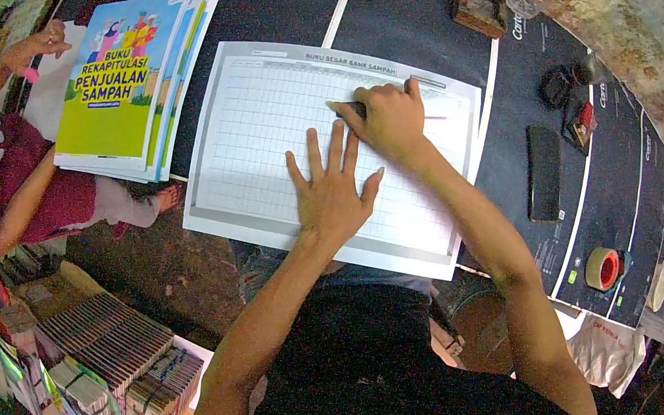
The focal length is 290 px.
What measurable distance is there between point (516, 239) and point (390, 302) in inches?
9.84

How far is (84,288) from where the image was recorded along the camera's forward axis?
106.1cm

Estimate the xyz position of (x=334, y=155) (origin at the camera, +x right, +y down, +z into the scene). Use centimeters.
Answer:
(0.4, -7.5, 41.0)

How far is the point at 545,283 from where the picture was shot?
0.444 m

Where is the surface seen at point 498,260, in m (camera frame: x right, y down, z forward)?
(0.230, 0.068, 0.343)

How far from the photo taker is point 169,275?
1.265 metres

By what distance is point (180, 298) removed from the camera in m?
1.264

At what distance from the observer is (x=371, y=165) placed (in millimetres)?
422

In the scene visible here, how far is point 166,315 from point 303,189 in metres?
1.292

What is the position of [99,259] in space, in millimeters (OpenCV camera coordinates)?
(-1241, 258, 1158)

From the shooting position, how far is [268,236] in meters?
0.429

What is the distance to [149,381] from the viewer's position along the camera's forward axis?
2.681ft

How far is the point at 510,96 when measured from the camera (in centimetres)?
42.0

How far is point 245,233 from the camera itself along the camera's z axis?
42.5 centimetres
